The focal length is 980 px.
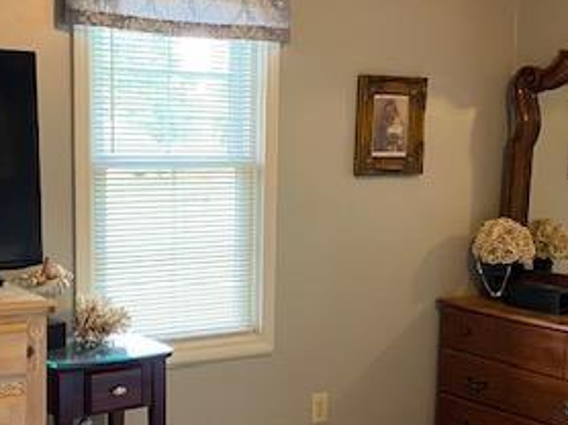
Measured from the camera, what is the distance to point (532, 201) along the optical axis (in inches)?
173

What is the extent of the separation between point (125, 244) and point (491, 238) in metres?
1.65

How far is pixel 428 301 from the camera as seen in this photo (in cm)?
436

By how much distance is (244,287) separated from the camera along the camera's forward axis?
3801mm

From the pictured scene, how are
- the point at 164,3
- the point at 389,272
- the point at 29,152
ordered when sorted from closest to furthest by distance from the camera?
the point at 29,152 → the point at 164,3 → the point at 389,272

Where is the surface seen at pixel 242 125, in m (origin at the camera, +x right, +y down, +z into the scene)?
(-0.16, -0.32, 3.74)

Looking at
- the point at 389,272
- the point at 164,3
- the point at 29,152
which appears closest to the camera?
the point at 29,152

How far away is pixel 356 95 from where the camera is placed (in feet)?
13.1

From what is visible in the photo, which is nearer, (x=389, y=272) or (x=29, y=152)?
(x=29, y=152)

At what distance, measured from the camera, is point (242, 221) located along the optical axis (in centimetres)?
378

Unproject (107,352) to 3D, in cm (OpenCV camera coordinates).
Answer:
(-56, 44, 305)

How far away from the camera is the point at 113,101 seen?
3.39 meters

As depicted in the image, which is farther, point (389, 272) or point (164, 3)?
point (389, 272)

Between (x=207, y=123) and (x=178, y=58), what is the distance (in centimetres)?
26

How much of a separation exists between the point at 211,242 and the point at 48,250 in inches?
27.0

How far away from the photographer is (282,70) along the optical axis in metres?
3.77

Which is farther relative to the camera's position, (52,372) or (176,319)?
(176,319)

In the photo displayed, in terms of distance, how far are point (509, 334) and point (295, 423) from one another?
95 cm

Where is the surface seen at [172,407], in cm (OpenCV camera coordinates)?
(-41, 72, 360)

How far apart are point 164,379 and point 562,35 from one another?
92.5 inches

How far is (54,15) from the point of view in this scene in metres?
3.21

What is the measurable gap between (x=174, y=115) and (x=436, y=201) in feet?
4.41

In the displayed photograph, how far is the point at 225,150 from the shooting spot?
12.1 ft
